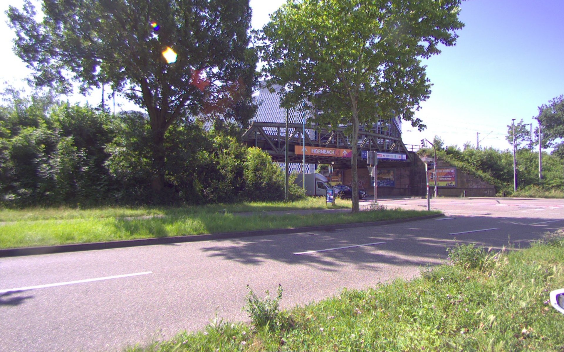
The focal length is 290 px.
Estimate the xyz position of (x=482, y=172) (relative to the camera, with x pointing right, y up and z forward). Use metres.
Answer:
(27.99, 0.73, 40.80)

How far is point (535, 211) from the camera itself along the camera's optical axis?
16.8 meters

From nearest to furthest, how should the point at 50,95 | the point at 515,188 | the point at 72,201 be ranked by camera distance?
1. the point at 72,201
2. the point at 515,188
3. the point at 50,95

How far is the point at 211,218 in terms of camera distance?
1128 centimetres

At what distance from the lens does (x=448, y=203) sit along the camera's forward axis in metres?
24.5

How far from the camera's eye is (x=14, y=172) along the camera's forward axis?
17.6 metres

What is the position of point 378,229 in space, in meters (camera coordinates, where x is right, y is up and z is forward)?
(3.33, -1.75, 10.19)

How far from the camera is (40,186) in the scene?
1676 centimetres

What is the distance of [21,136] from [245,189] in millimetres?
14444

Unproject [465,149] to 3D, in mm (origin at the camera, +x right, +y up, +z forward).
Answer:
(28022, 4205, 44749)

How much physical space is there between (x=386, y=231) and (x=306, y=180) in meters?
22.0

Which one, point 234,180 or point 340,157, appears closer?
point 234,180

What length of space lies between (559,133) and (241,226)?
68.0 m

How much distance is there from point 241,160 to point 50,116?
14.4 meters

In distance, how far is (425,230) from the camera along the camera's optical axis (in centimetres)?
984

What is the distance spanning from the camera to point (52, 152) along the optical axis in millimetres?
17954

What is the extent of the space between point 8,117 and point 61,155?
4.36 metres

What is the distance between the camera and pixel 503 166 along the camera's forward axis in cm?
4208

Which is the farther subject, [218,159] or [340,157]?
[340,157]

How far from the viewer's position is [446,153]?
4451 cm

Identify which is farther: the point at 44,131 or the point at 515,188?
the point at 515,188

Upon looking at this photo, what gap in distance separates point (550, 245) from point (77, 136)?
27.0 meters

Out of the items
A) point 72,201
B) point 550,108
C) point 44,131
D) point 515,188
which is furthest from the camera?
point 550,108
